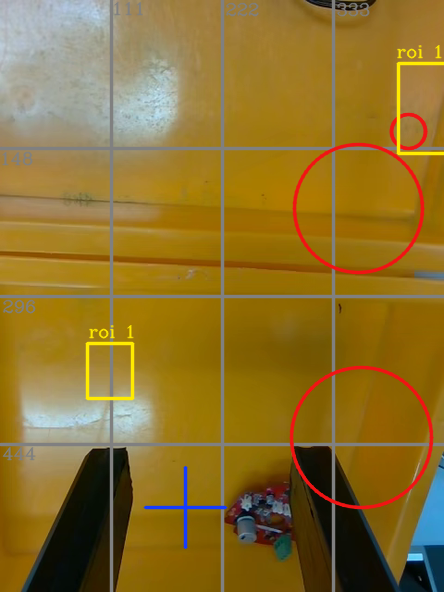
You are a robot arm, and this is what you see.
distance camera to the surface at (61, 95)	21.2 cm
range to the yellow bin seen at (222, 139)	22.6 cm
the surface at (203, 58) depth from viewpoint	21.1 cm
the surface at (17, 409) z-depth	27.3 cm
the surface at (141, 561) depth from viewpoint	32.4 cm
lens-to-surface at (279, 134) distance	22.8 cm
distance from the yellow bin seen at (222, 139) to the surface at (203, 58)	4.6 cm
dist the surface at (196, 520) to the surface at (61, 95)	35.0 cm
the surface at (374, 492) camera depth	28.5 cm
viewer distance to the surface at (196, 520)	32.3 cm
